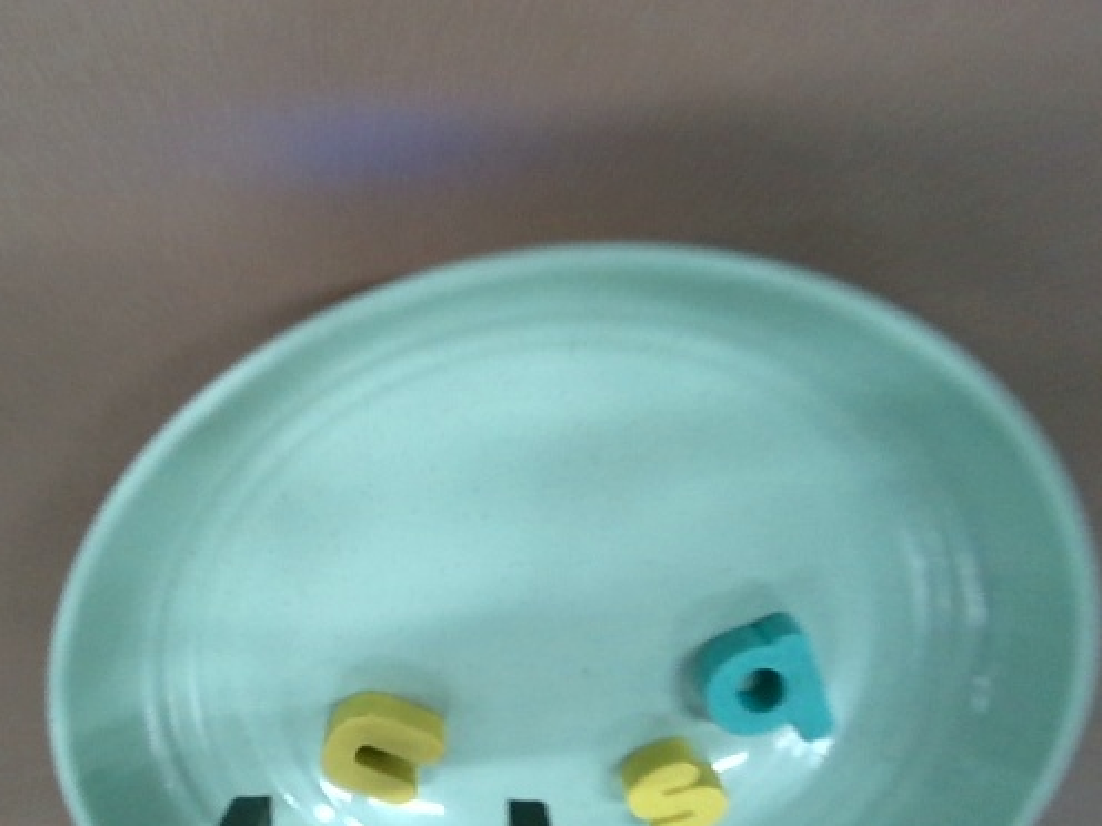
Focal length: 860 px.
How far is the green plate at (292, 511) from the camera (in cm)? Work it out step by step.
Real size ~ 18.8 cm
Edge pixels: (52, 745), (1087, 538)
Size in pixels = sqrt((1087 - 52)**2 + (745 - 538)**2) = 1055 px
Distance = focal length * real size / size in pixels = 860 * 18.8 / 1055 = 15.3 cm
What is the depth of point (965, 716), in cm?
17.8
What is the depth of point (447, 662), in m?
0.183
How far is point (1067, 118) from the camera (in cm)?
13.8
